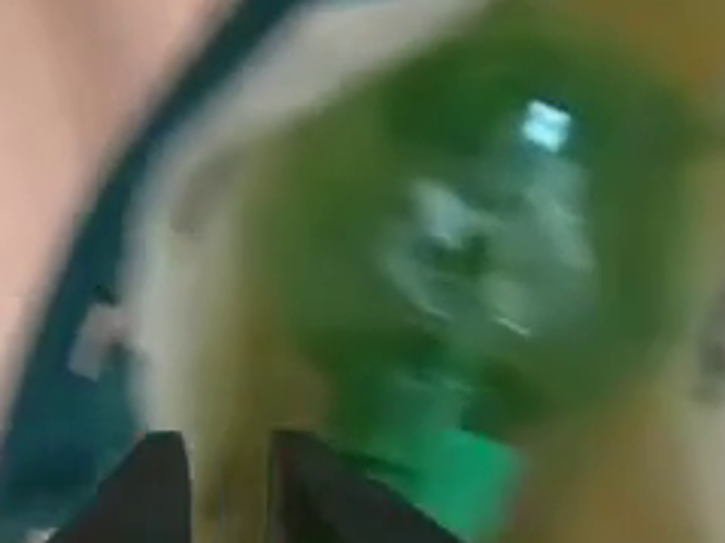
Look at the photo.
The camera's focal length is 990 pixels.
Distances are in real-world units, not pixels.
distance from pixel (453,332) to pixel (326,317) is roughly 2.4cm
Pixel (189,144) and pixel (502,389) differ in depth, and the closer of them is pixel (189,144).
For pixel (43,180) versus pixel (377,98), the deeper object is pixel (43,180).
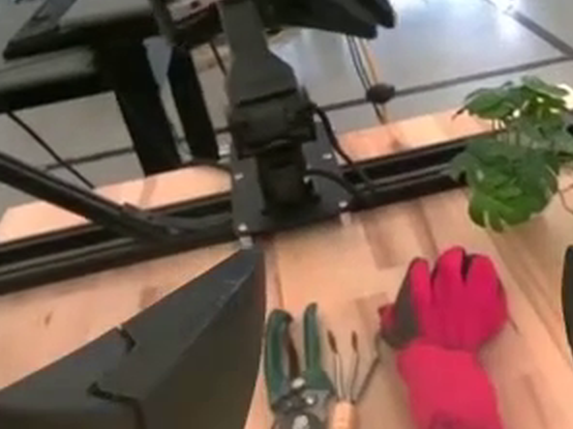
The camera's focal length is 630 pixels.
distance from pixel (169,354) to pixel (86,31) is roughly 106.1cm
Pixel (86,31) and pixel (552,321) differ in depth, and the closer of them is pixel (552,321).
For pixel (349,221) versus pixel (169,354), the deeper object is pixel (349,221).
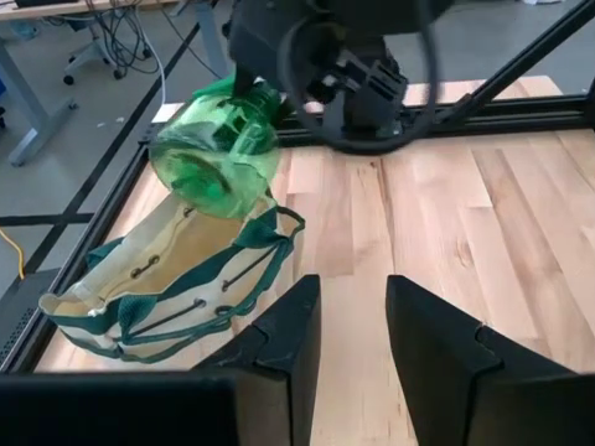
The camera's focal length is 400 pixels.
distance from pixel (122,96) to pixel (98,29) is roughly 76.7cm
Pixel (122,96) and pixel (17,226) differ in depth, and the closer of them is pixel (17,226).
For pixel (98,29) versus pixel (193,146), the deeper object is pixel (98,29).
